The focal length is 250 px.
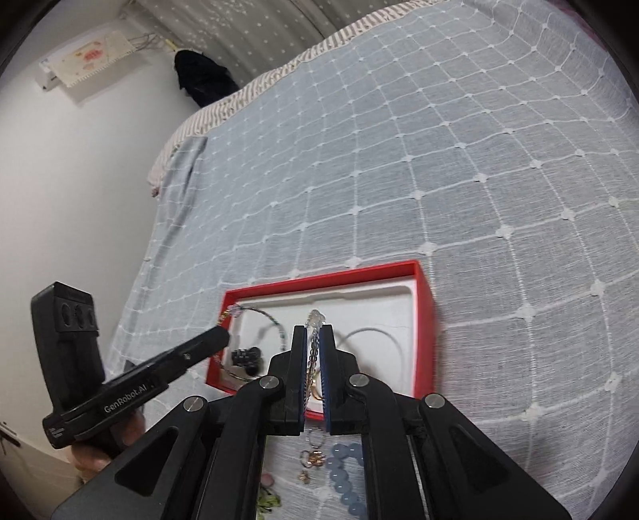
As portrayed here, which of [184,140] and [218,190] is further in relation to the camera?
[184,140]

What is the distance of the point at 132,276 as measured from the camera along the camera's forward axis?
56.65 inches

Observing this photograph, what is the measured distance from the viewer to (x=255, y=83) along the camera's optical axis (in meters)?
0.687

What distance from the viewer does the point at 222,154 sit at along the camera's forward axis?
0.746 meters

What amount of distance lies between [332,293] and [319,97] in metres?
0.571

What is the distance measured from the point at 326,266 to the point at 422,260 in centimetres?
10.0

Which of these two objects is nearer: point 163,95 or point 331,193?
point 331,193

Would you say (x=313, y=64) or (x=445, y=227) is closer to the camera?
(x=445, y=227)

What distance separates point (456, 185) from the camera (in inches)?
8.13

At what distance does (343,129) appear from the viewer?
0.412 metres

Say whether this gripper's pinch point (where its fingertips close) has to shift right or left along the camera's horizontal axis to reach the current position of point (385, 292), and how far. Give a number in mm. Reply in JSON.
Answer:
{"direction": "right", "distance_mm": 46}

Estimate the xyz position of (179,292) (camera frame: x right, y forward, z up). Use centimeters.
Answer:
(-28.0, 46.2, -4.7)

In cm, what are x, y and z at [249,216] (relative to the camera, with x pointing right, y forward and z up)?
(-11.3, 42.8, 9.7)

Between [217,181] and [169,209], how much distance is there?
254 mm

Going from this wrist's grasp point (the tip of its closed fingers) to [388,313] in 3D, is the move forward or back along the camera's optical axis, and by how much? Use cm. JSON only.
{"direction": "forward", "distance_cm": 1.9}

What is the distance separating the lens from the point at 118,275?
4.409 feet

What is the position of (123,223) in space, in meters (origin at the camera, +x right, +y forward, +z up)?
(-1.405, 1.404, 0.346)

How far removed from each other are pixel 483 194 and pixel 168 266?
0.701 meters

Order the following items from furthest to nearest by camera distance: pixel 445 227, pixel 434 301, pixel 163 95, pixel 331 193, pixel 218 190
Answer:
pixel 163 95
pixel 218 190
pixel 331 193
pixel 445 227
pixel 434 301

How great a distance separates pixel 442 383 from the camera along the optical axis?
0.446 ft

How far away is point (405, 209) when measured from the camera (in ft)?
0.757

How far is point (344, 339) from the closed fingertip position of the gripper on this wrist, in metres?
0.040

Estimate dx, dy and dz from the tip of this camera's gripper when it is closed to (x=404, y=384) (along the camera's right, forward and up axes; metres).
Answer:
(0.051, -0.009, -0.028)

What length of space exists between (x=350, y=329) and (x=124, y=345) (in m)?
0.723

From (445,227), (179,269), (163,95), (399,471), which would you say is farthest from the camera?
(163,95)

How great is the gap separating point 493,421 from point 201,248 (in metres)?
0.553

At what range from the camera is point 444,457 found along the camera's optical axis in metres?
0.042
